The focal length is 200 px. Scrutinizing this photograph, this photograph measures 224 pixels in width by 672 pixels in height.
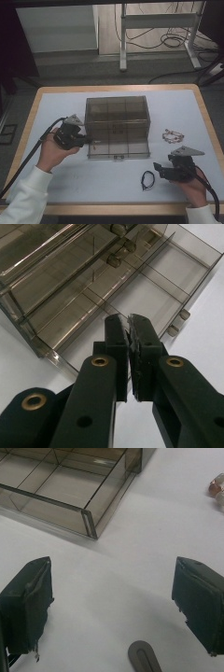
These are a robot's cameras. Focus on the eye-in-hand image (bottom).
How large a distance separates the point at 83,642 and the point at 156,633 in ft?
0.14

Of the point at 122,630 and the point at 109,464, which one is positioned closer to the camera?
the point at 122,630

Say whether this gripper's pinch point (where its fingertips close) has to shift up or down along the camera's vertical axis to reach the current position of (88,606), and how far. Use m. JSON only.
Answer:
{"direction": "down", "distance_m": 0.023}

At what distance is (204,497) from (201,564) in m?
0.10

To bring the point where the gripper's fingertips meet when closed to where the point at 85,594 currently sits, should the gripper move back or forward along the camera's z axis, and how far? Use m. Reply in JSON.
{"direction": "forward", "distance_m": 0.019}

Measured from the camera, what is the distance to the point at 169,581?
132 millimetres

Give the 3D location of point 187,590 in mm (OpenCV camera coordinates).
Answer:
(30, 12, 84)

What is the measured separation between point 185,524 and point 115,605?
8.1 centimetres

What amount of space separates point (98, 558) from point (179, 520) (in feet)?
0.22

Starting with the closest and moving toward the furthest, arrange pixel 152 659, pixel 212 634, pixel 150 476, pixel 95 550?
1. pixel 212 634
2. pixel 152 659
3. pixel 95 550
4. pixel 150 476

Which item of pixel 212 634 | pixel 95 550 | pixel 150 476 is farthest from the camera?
pixel 150 476

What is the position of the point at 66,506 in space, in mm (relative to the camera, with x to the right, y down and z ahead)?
(-30, -36, 132)

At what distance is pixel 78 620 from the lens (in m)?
0.12

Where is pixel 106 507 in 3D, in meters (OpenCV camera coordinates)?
(-0.005, -0.042, 0.163)

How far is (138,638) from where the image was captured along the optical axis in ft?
0.38

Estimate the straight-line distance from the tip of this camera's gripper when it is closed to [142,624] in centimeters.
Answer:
3.7

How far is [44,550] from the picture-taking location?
5.97 inches

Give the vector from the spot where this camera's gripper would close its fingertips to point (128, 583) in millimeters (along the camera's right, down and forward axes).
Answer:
(11, 9, 21)

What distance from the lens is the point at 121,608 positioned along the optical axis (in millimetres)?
125

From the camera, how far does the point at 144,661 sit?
108 millimetres

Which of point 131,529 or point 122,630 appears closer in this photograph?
point 122,630

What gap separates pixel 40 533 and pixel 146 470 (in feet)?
0.37

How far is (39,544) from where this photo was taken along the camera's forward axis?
0.15 m

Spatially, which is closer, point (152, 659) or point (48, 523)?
point (152, 659)

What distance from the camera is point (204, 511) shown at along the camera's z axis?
0.524 feet

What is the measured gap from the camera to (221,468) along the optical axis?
0.598 ft
